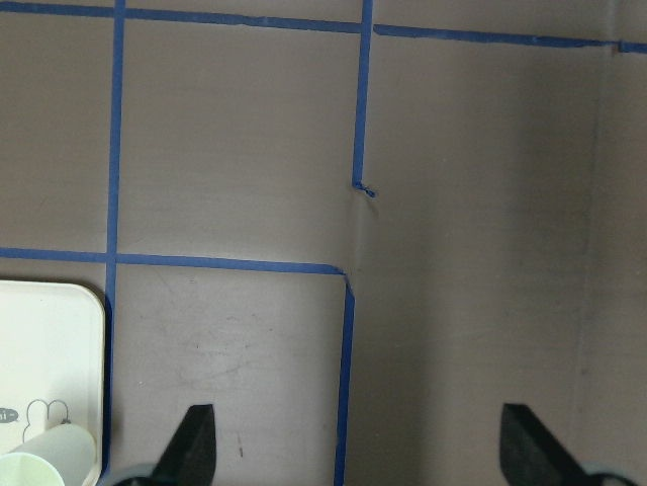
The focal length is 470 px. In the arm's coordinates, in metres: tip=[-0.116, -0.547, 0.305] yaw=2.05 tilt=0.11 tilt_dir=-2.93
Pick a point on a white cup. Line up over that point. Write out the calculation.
White cup: pixel (59, 458)
Going straight down, the gripper lands at: (332, 300)
Error right in the picture ≈ -0.245 m
Error up in the picture ≈ -0.127 m
Picture right, in the arm's axes = (cos(yaw), sin(yaw)) = (cos(2.05), sin(2.05)) = (-0.461, 0.887)
Picture up, in the arm's axes = (-sin(yaw), cos(yaw)) = (-0.887, -0.461)
Move = error right × picture right + error up × picture up = -0.245 × (-0.461, 0.887) + (-0.127) × (-0.887, -0.461) = (0.226, -0.159) m
Goal = tip + move = (-0.116, -0.547) + (0.226, -0.159) = (0.110, -0.706) m
Distance to move = √(0.226² + (-0.159)²) = 0.276 m
Lined up to begin with (within 0.02 m)? 0.276 ≥ 0.02, so no
